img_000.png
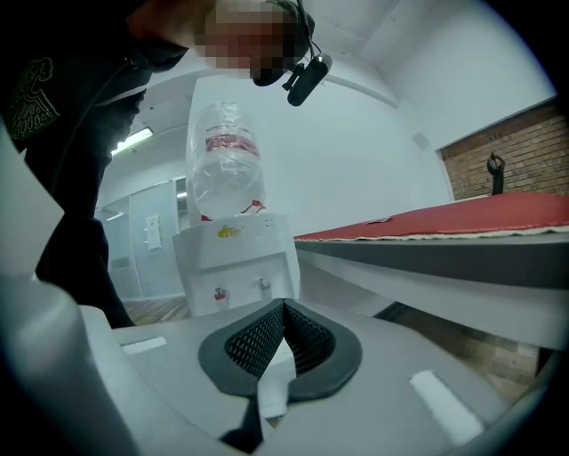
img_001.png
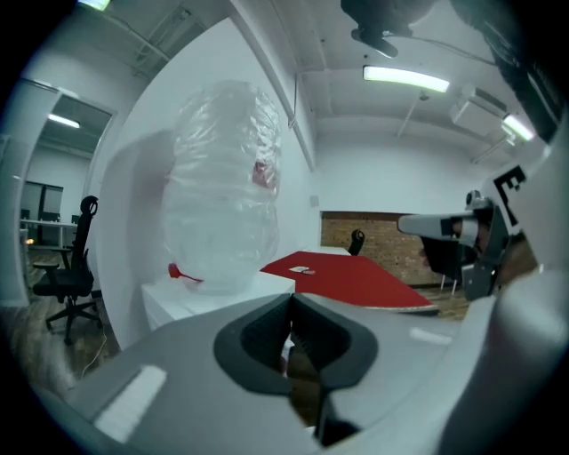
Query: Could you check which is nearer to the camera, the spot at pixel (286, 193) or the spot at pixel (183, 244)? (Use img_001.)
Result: the spot at pixel (183, 244)
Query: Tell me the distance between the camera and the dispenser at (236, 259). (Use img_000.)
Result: 278 mm
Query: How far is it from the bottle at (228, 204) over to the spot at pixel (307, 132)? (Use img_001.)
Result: 1807 mm
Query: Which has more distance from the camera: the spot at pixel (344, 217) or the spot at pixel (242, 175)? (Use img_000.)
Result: the spot at pixel (344, 217)
